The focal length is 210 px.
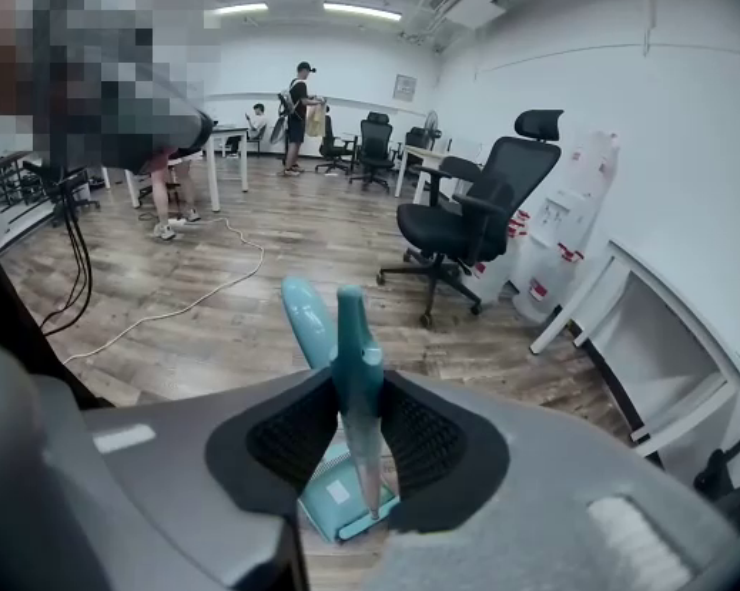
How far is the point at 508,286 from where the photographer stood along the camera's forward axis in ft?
5.118

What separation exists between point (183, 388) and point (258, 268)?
2.594ft

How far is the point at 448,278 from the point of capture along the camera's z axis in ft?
4.200

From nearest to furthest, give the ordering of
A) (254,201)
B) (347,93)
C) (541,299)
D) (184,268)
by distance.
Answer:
(184,268), (541,299), (254,201), (347,93)

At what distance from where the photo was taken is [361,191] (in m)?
2.759

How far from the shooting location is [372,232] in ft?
6.018

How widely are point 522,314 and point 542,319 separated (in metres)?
0.145

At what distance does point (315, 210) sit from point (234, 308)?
4.653 ft

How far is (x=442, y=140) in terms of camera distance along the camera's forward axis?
3.159 m

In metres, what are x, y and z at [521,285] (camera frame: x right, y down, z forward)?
(1.172, -0.051, 1.483)

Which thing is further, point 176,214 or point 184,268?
point 176,214

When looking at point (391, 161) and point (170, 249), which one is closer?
point (170, 249)

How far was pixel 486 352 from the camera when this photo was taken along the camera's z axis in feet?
3.462

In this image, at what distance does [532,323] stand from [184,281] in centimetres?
219.2

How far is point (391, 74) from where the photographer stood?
3.011m

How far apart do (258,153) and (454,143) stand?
422.8cm

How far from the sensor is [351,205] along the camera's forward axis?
2.261 meters

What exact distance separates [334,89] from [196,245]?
4316mm

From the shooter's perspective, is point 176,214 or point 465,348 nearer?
point 465,348

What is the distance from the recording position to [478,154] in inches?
75.46

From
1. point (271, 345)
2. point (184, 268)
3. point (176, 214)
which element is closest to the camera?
point (271, 345)

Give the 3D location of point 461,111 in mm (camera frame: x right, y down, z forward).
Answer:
(1473, -2811, 2490)

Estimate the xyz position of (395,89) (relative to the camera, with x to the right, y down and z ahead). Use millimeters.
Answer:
(584, -4224, 3229)
